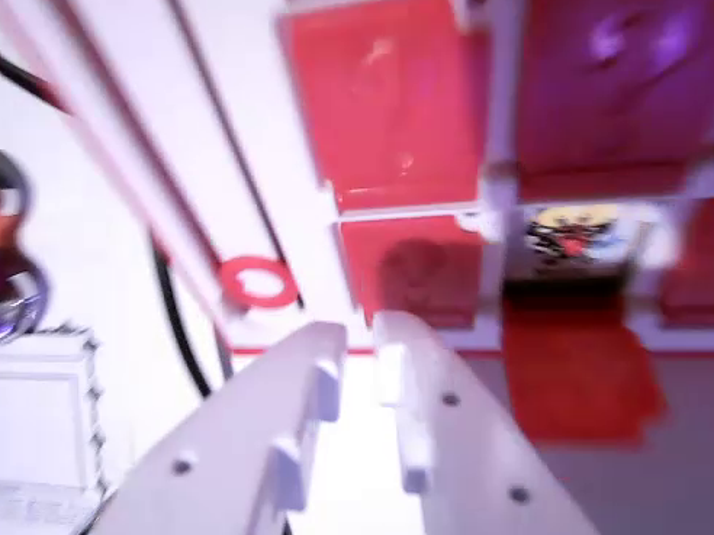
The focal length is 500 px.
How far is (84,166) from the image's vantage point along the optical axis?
0.15 m

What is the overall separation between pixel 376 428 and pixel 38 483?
12.3 centimetres

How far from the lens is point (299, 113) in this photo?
0.08m

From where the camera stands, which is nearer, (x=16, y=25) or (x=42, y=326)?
(x=16, y=25)

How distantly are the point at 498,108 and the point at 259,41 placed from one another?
36 millimetres

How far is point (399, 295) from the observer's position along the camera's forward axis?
0.11 meters

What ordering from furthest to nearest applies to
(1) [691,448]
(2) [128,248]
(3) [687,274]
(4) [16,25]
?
(2) [128,248], (1) [691,448], (3) [687,274], (4) [16,25]

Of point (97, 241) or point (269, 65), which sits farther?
point (97, 241)

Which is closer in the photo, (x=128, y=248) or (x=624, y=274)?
(x=624, y=274)

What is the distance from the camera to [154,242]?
0.13m

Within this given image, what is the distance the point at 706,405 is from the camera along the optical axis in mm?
132

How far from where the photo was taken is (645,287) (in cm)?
10.9

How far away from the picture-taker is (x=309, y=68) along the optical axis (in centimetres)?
7.3

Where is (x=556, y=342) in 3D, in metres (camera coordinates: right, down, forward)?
(0.042, 0.016, 0.110)

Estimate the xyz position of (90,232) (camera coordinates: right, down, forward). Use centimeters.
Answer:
(-8.6, -1.1, 15.6)

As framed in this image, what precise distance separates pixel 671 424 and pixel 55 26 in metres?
0.16

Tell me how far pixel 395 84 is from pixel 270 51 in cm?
1.9

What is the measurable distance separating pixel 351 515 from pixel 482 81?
128 mm

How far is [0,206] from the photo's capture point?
0.15 metres

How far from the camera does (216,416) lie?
0.07 metres

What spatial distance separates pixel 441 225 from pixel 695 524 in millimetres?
110

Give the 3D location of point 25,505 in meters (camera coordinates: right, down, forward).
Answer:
(-0.118, 0.085, 0.171)

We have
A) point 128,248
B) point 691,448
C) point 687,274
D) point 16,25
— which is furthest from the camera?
point 128,248
